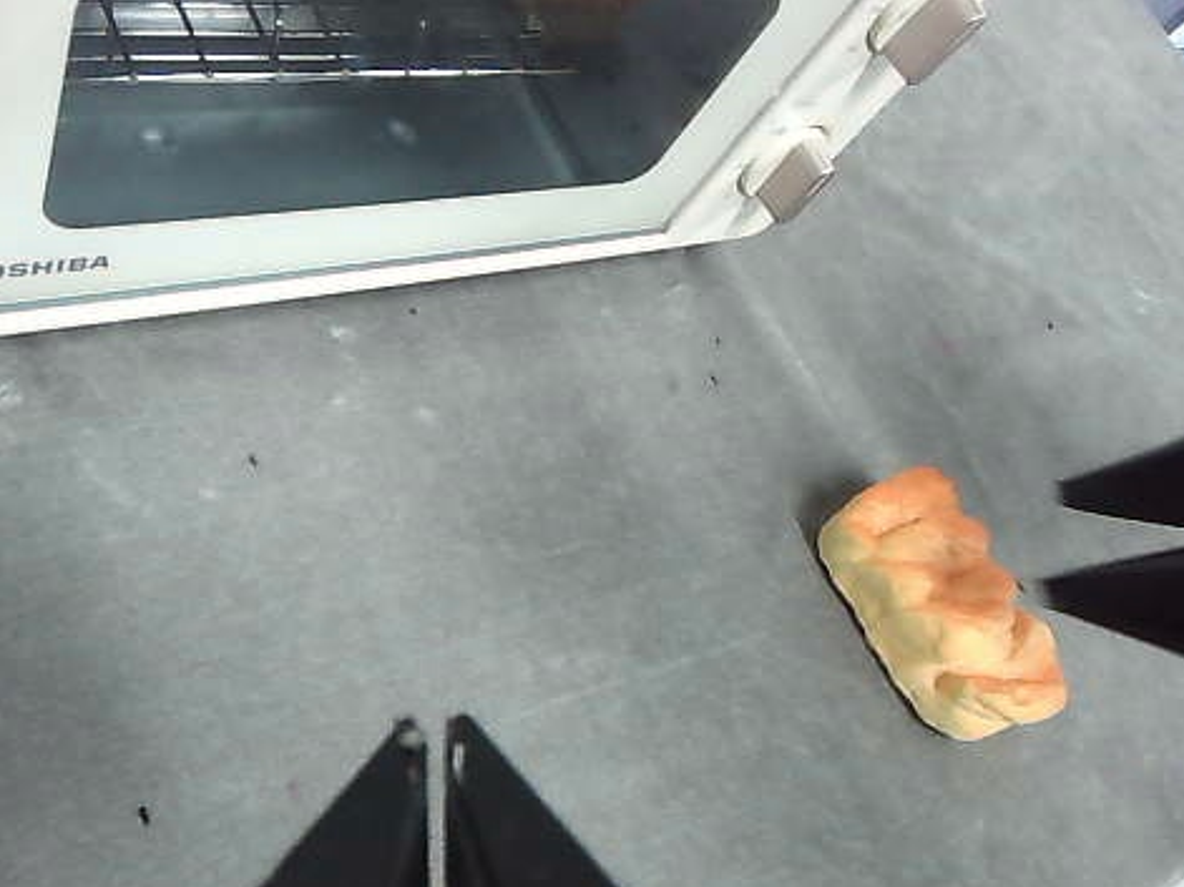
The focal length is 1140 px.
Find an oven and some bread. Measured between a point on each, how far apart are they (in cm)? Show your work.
Oven: at (370, 104), depth ≈ 45.9 cm
Bread: at (943, 599), depth ≈ 43.3 cm
Difference in the image plane ≈ 29.3 cm
Depth difference = 45.9 - 43.3 = 2.6 cm
Distance = √(difference in the image plane² + depth difference²) = √(29.3² + 2.6²) = 29.4 cm
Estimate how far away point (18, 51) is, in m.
0.249
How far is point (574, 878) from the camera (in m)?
0.085
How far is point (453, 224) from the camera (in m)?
0.407
